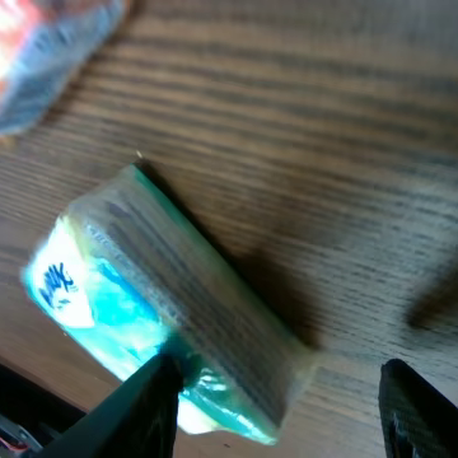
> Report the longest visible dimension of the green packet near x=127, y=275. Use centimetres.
About 7.0 cm.
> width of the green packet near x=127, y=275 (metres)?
About 0.043 m.
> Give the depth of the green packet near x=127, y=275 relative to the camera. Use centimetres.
About 9.0 cm.
